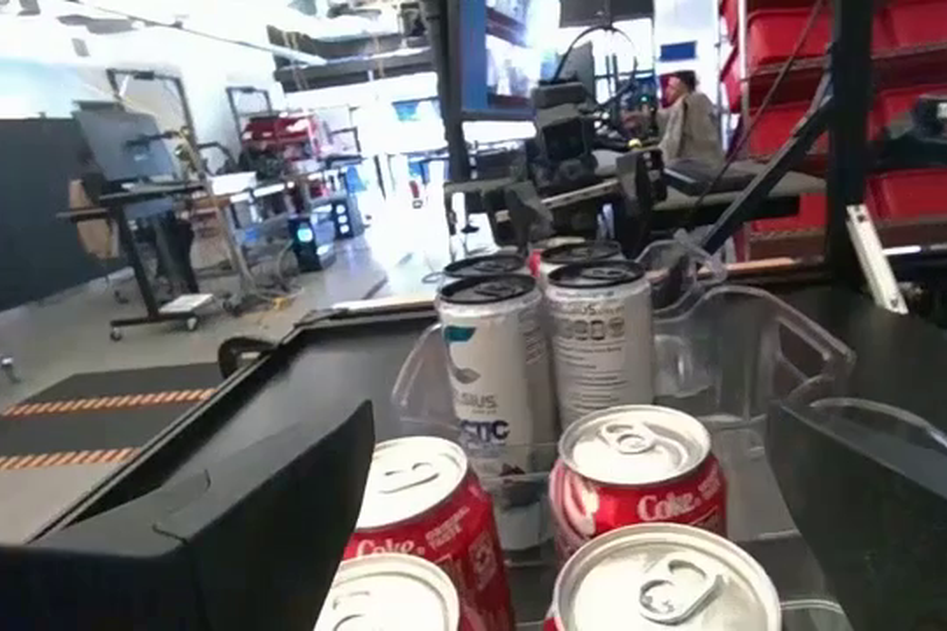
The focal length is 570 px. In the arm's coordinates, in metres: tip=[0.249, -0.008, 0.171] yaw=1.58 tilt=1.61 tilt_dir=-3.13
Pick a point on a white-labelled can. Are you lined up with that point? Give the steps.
White-labelled can: at (598, 291)
Spot straight below the gripper: below the picture
Offset right in the picture ≈ 0.020 m
Offset up in the picture ≈ 0.180 m
Picture right, in the arm's axes = (cos(yaw), sin(yaw)) = (cos(1.58), sin(1.58)) = (-0.009, 1.000)
Picture up, in the arm's axes = (-sin(yaw), cos(yaw)) = (-1.000, -0.009)
Move = offset right * picture right + offset up * picture up = 0.020 * (-0.009, 1.000) + 0.180 * (-1.000, -0.009) = (-0.180, 0.018) m
Goal = tip + move = (0.249, -0.008) + (-0.180, 0.018) = (0.069, 0.010) m
Length of the move = sqrt((-0.180)^2 + 0.018^2) = 0.181 m
Lined up (within 0.02 m)? 0.181 >= 0.02, so no
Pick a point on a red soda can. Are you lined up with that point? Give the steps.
Red soda can: at (383, 581)
Spot straight below the gripper: below the picture
Offset right in the picture ≈ -0.059 m
Offset up in the picture ≈ 0.028 m
Picture right, in the arm's axes = (cos(yaw), sin(yaw)) = (cos(1.58), sin(1.58)) = (-0.009, 1.000)
Picture up, in the arm's axes = (-sin(yaw), cos(yaw)) = (-1.000, -0.009)
Move = offset right * picture right + offset up * picture up = -0.059 * (-0.009, 1.000) + 0.028 * (-1.000, -0.009) = (-0.027, -0.059) m
Goal = tip + move = (0.249, -0.008) + (-0.027, -0.059) = (0.222, -0.067) m
Length of the move = sqrt((-0.027)^2 + (-0.059)^2) = 0.065 m
Lined up (within 0.02 m)? 0.065 >= 0.02, so no
